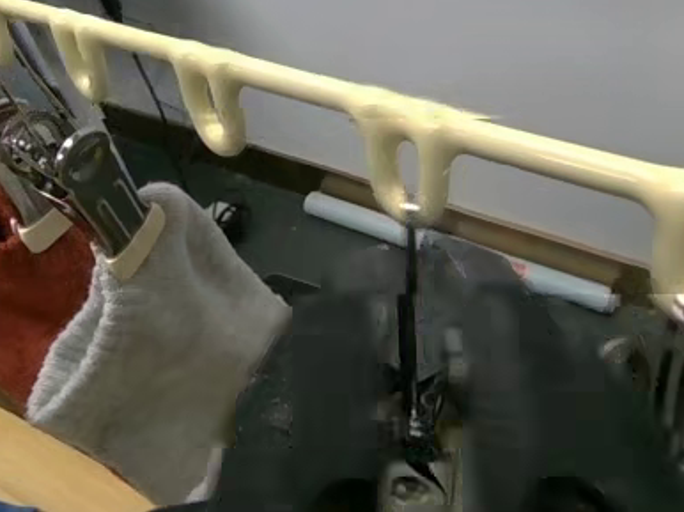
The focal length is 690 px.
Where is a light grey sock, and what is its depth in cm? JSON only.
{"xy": [146, 371], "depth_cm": 20.8}
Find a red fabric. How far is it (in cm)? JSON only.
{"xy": [4, 300], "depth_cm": 21.5}
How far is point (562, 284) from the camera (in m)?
1.140
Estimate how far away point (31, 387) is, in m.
0.222
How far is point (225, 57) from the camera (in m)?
0.112
